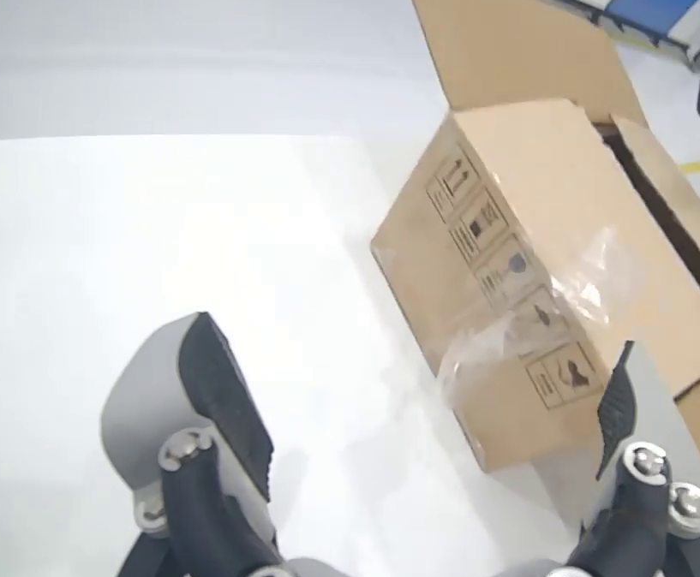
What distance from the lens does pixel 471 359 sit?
0.989 ft

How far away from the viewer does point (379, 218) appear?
1.424ft

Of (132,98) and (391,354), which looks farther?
(132,98)

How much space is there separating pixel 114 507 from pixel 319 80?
4.998ft

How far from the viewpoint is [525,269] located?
24.1 centimetres

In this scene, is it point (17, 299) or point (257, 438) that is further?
point (17, 299)

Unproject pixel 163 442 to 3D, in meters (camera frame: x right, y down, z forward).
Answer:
(-0.037, 0.030, 0.084)

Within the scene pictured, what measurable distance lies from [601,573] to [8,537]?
286 millimetres

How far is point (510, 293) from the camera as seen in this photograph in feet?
0.838

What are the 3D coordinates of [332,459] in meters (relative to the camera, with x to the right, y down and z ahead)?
(-0.013, 0.124, 0.293)

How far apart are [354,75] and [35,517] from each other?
65.22 inches

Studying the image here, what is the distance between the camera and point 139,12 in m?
1.373

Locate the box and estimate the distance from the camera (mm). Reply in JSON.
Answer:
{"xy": [550, 233], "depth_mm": 240}

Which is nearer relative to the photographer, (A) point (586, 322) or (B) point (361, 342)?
(A) point (586, 322)

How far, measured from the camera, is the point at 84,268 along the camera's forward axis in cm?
31.3

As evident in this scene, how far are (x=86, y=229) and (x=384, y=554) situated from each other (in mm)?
314

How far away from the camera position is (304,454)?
289mm

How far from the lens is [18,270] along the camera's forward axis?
0.978 feet
